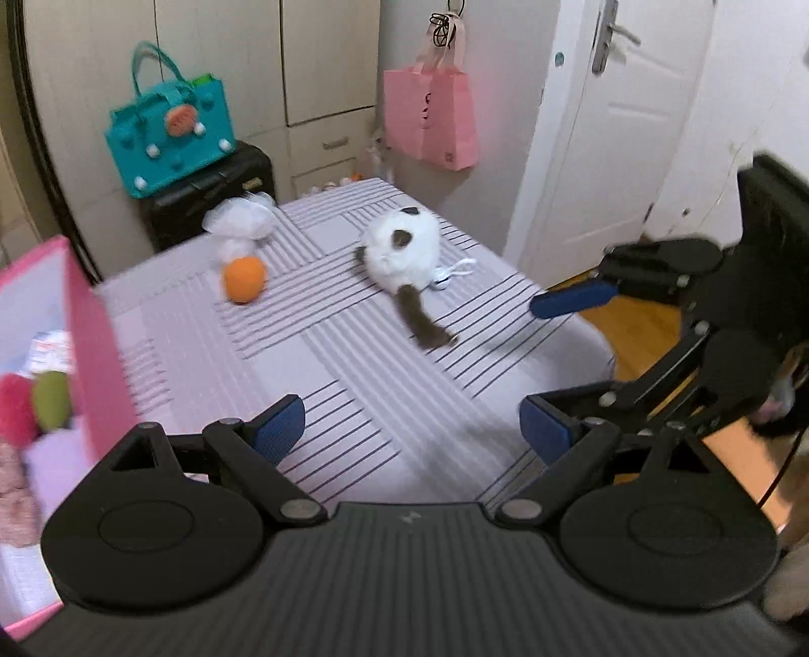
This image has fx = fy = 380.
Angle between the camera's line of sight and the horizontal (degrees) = 49 deg
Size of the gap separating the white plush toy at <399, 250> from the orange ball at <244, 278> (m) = 0.088 m
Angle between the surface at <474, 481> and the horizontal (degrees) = 0 deg
